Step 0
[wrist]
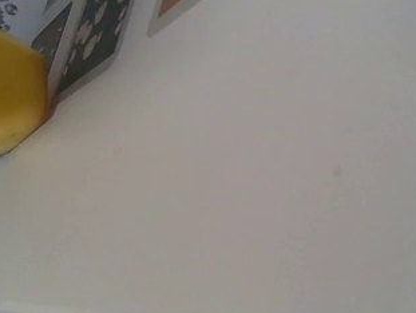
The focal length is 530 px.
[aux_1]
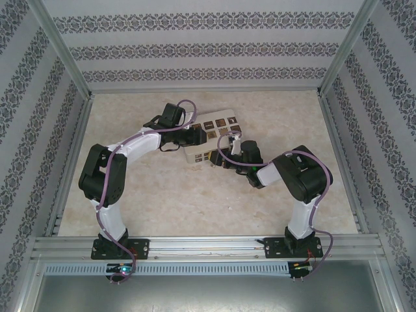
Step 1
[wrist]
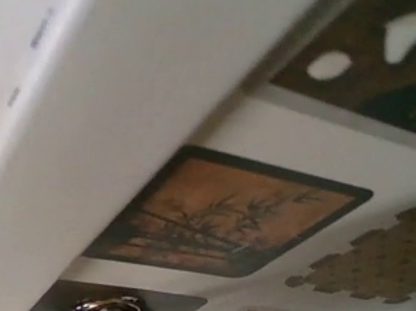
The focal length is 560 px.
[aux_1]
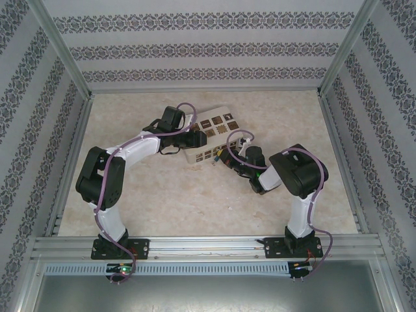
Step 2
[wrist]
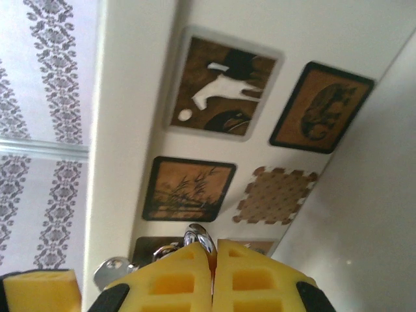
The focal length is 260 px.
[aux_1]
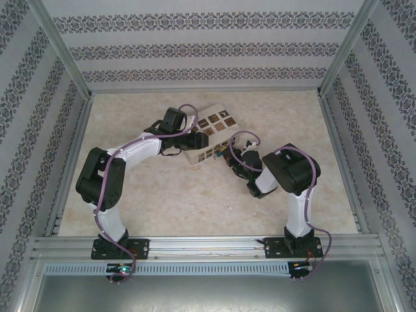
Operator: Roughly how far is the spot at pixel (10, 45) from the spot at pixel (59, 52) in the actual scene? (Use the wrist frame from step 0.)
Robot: Approximately 17 millimeters
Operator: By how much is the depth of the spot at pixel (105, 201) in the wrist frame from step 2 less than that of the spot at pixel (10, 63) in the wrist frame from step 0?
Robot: 46 millimeters
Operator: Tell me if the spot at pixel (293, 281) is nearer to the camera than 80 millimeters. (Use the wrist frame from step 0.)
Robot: Yes
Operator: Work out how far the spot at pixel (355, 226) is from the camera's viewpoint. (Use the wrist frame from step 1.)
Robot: Approximately 82 millimeters
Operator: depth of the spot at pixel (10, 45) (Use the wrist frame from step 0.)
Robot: Approximately 124 millimeters
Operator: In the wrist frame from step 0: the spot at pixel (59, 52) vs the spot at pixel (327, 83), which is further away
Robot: The spot at pixel (59, 52)
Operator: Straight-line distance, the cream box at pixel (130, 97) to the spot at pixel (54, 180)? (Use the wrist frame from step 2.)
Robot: Approximately 799 millimeters
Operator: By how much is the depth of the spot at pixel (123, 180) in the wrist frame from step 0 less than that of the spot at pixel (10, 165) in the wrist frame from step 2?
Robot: 630 millimeters
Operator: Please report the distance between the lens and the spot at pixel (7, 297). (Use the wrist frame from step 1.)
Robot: Approximately 83 millimeters
